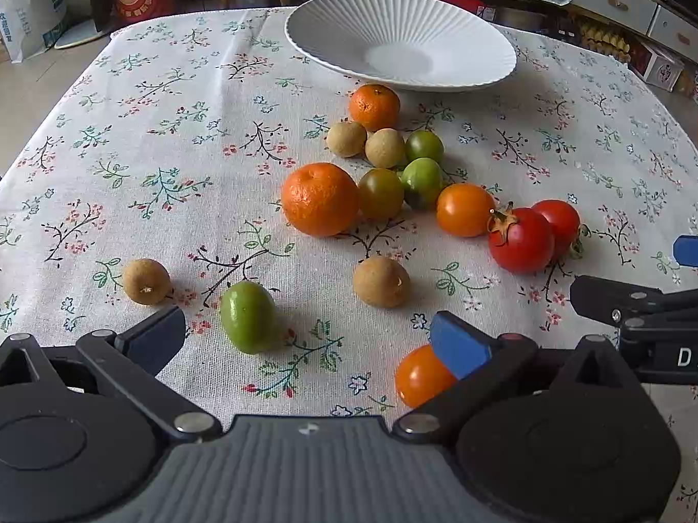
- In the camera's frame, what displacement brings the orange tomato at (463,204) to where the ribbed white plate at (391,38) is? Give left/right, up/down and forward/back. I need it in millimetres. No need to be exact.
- 2 mm left, 180 mm up, 149 mm forward.
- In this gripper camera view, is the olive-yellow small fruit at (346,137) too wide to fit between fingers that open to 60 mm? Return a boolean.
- False
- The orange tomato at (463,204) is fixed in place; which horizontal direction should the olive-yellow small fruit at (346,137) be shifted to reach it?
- Right.
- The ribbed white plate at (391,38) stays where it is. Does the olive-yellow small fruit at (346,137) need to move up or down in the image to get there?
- Up.
